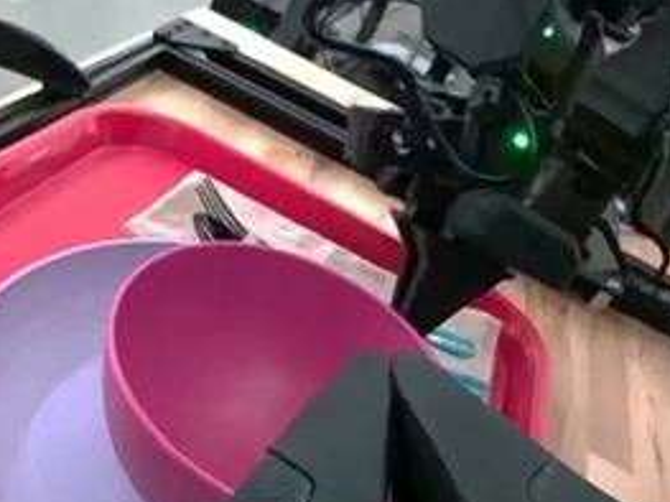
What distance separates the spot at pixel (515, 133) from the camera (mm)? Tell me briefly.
Relative to the camera, the spot at pixel (515, 133) sits at a depth of 445 mm.
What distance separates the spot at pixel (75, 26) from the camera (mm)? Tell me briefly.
Relative to the camera, the spot at pixel (75, 26) sits at a depth of 2713 mm.
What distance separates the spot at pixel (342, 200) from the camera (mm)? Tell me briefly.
Relative to the camera, the spot at pixel (342, 200) sits at a depth of 654 mm.
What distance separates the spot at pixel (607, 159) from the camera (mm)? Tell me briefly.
Relative to the camera, the spot at pixel (607, 159) sits at a depth of 639 mm.
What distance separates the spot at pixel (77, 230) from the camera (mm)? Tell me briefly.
Relative to the camera, the spot at pixel (77, 230) sits at a depth of 483 mm.
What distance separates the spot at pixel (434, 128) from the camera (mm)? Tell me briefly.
Relative to the camera, the spot at pixel (434, 128) sits at a depth of 431 mm.
